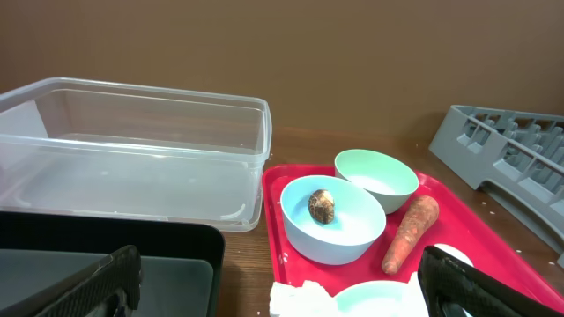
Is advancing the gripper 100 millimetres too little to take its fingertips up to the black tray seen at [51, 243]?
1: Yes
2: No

1: Yes

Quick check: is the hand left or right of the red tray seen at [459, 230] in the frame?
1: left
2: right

1: left

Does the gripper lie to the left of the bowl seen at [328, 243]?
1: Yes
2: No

1: Yes

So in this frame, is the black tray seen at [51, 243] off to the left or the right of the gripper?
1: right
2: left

2: left

